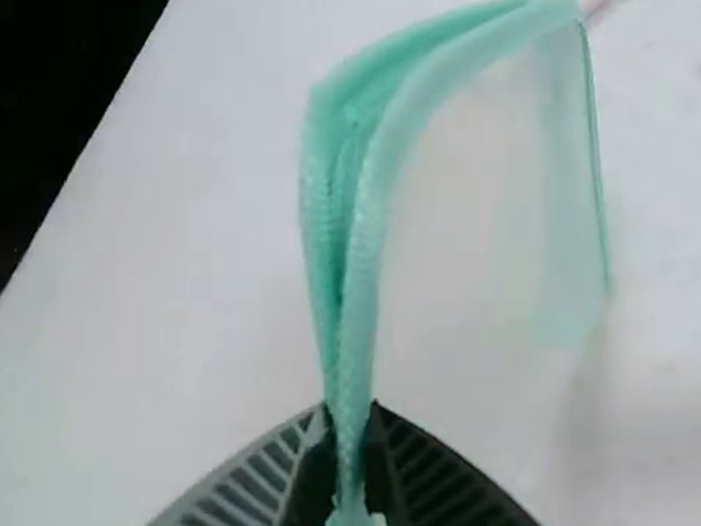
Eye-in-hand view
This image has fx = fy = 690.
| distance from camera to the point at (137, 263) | 42 cm |
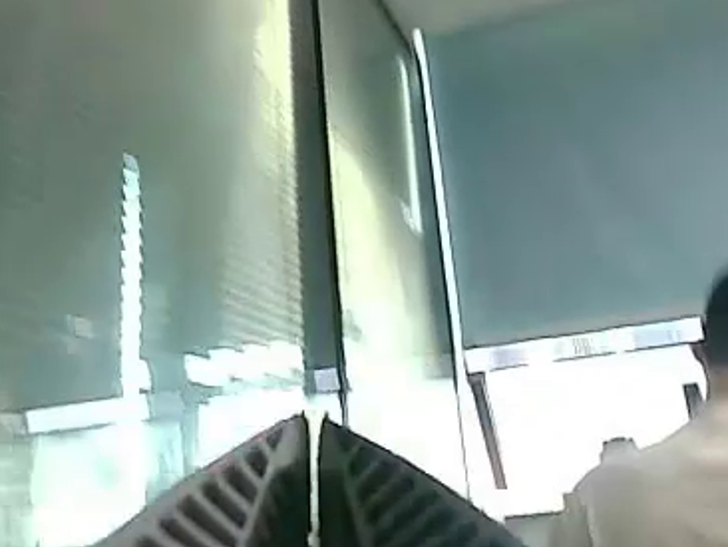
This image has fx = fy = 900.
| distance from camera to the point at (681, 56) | 228 cm |
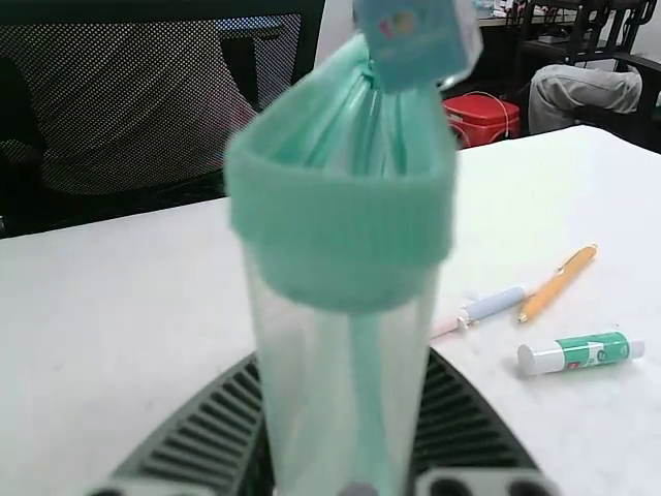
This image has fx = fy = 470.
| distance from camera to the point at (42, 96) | 50 cm |
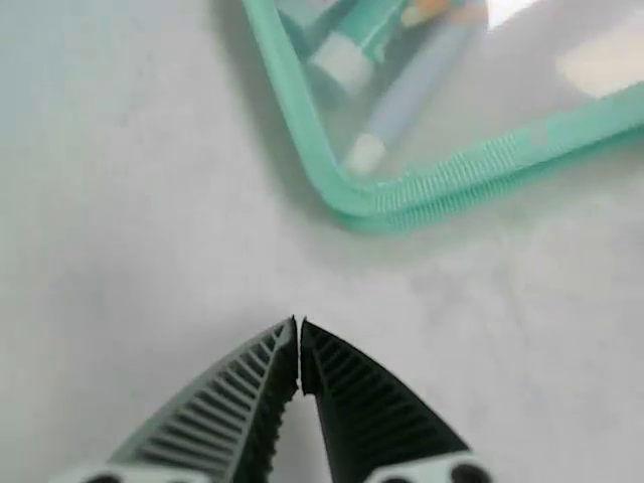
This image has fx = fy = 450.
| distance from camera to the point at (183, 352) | 16 cm |
